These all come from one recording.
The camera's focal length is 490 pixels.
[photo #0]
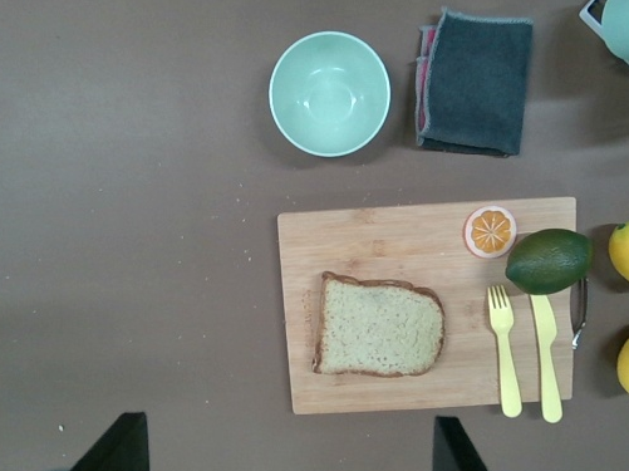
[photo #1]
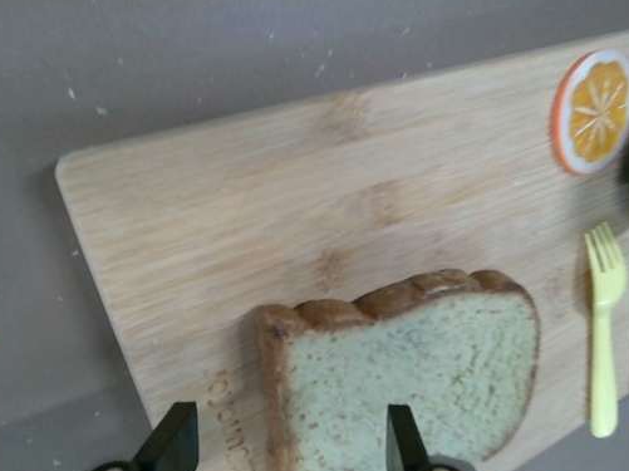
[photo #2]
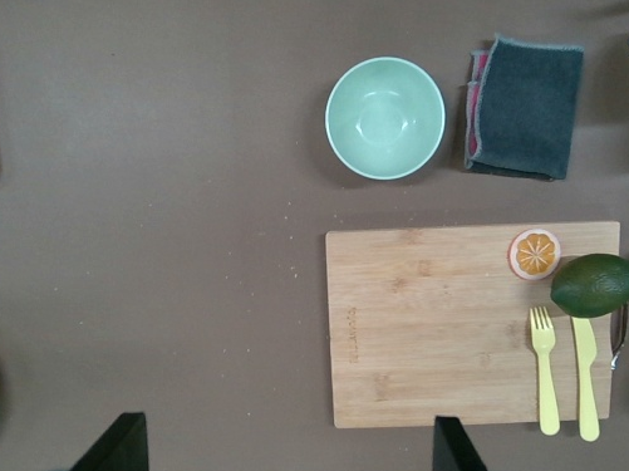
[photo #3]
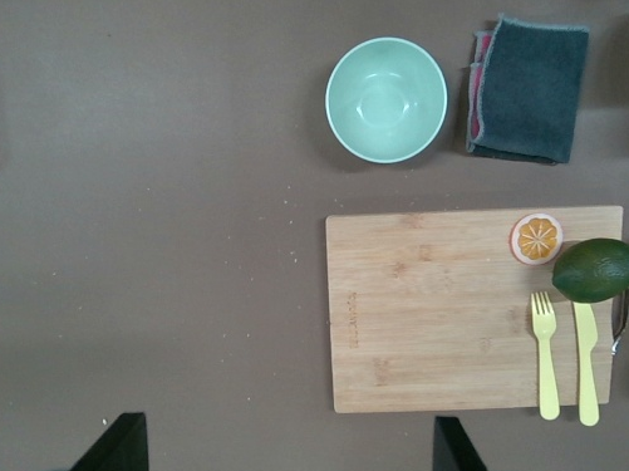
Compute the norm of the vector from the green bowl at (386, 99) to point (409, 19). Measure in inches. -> ~3.5 inches
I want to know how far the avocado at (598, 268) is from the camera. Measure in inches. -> ~18.8 inches
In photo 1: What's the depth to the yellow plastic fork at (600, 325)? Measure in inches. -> ~11.0 inches
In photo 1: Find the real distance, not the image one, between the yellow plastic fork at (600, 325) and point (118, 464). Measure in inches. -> ~10.7 inches
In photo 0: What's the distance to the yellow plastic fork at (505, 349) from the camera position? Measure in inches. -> ~21.5 inches
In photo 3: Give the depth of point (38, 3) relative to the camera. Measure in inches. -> ~21.2 inches
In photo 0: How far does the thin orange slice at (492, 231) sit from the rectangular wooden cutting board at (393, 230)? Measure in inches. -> ~4.3 inches
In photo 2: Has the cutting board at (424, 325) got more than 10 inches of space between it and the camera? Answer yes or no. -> yes
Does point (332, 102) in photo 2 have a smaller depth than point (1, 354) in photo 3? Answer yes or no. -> yes
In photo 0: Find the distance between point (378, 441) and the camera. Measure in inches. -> ~23.0 inches
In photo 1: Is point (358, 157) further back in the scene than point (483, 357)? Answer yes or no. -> no
